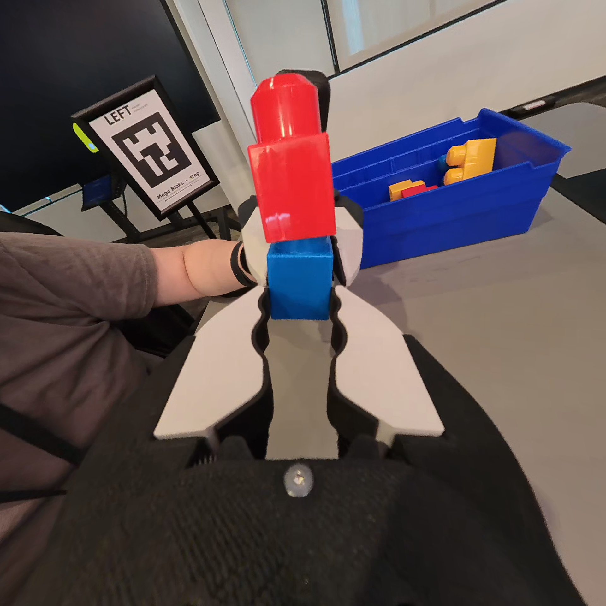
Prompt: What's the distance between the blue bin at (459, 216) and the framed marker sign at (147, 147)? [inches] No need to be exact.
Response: 34

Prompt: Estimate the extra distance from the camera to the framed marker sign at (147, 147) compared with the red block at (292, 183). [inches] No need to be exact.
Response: 26

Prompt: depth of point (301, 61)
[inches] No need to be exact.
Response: 85

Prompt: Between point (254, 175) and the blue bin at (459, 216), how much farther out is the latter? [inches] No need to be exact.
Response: 8

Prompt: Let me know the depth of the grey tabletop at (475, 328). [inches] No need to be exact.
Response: 11

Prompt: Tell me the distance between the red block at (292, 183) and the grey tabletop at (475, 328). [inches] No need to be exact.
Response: 10

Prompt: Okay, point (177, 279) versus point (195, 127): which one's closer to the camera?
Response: point (177, 279)

